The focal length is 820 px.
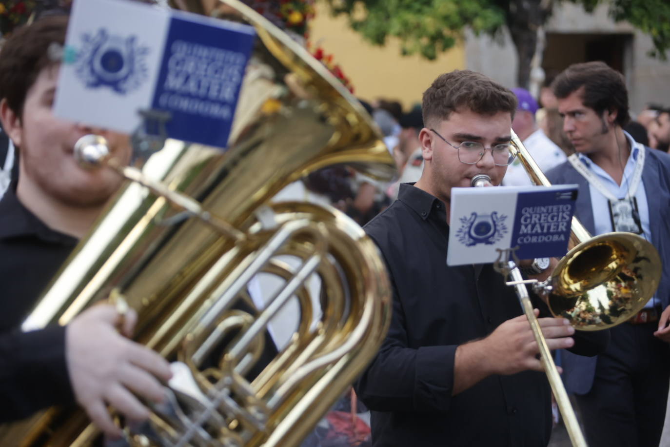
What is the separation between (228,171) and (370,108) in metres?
4.78

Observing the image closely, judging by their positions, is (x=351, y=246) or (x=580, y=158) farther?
(x=580, y=158)

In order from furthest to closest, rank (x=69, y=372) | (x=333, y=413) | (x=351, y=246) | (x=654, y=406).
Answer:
(x=333, y=413), (x=654, y=406), (x=351, y=246), (x=69, y=372)

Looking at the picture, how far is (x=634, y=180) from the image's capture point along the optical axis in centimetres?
379

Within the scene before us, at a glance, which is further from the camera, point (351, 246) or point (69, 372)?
point (351, 246)

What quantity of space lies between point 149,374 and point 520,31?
1067cm

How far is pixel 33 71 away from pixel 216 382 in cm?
71

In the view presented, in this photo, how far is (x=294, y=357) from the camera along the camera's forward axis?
1.64 m

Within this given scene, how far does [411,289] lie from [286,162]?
0.96 m

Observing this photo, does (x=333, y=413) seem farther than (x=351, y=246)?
Yes

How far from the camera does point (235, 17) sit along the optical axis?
1407 mm

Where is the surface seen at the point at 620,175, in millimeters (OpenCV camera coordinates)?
(1370, -230, 3916)

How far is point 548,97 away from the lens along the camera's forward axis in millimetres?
6707

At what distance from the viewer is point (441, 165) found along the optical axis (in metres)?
2.55

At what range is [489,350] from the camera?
2.11 m

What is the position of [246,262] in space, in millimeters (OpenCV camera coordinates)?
(-164, 73, 1514)

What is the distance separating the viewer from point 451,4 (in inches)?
415

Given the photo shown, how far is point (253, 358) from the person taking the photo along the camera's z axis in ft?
5.08

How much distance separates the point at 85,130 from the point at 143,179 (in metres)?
0.20

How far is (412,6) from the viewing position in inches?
431

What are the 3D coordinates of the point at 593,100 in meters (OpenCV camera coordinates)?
(1.28, -0.61, 4.04)

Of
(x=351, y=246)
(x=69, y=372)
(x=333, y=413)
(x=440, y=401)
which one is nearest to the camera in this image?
(x=69, y=372)

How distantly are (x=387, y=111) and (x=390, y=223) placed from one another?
25.7ft
